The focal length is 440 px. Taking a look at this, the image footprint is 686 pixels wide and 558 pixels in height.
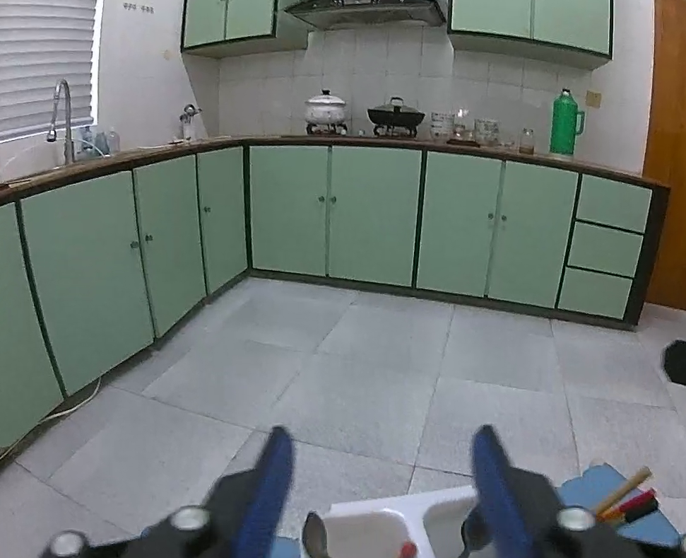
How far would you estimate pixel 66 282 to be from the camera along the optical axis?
1.184 metres

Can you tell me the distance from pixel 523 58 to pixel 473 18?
516mm

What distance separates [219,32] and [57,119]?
3.448 feet

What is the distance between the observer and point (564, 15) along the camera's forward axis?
152.3 centimetres

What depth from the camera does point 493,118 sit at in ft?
7.195

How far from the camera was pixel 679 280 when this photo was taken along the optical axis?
6.807 feet

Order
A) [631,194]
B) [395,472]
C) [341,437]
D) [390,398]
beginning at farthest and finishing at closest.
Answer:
[631,194]
[390,398]
[341,437]
[395,472]

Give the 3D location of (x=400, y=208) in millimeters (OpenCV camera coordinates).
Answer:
(268, -332, 2016)

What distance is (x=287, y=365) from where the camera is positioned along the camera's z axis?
5.096ft

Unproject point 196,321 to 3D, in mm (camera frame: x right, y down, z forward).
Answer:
(-664, 177, 1875)

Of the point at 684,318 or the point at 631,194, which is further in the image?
the point at 684,318

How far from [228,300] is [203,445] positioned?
1041 mm

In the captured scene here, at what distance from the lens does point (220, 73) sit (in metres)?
2.599

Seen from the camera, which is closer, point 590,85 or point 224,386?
point 224,386

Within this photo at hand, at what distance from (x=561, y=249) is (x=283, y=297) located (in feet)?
4.422

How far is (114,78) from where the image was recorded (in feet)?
5.834

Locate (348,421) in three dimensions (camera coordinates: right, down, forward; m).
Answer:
(0.014, 0.425, 1.257)

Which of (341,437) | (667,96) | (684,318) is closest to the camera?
(341,437)

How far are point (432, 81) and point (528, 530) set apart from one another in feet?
8.205

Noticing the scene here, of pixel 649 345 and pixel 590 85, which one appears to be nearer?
pixel 649 345

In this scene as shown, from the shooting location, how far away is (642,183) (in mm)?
1572

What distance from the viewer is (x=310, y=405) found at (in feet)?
4.370

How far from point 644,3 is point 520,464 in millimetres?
2488
